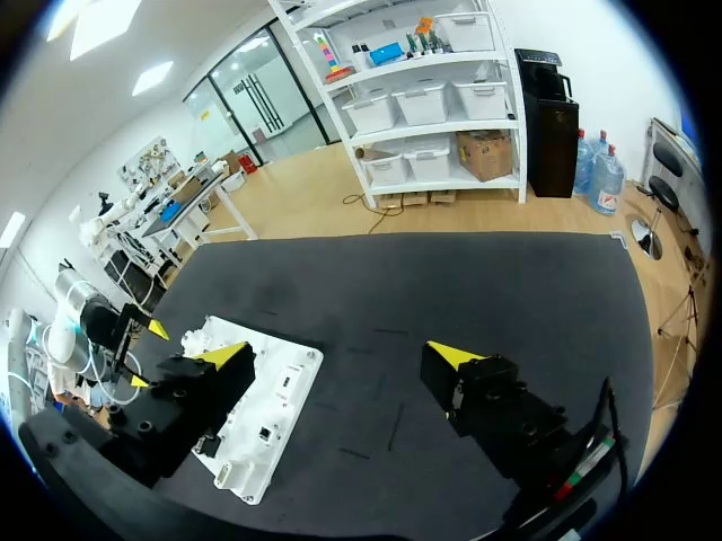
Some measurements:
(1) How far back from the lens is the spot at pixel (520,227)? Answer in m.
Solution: 1.089m
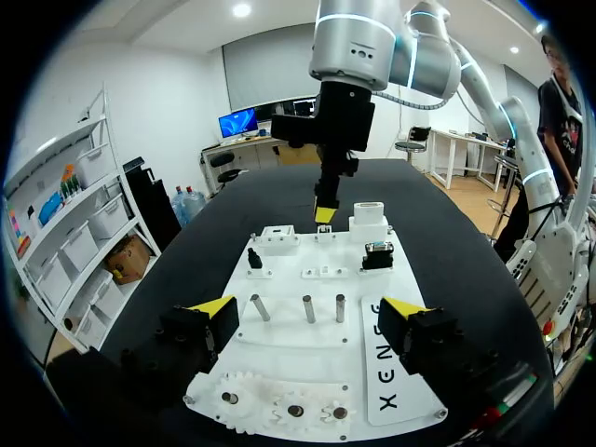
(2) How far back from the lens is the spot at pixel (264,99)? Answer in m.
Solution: 2.637m
